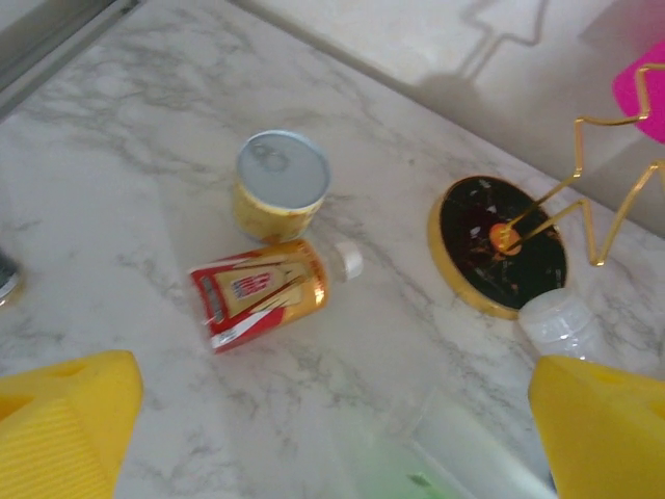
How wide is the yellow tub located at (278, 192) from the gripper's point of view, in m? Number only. 0.071
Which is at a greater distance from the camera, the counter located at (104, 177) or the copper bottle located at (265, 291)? counter
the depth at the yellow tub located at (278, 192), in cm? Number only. 30.8
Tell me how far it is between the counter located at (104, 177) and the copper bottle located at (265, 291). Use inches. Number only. 7.1
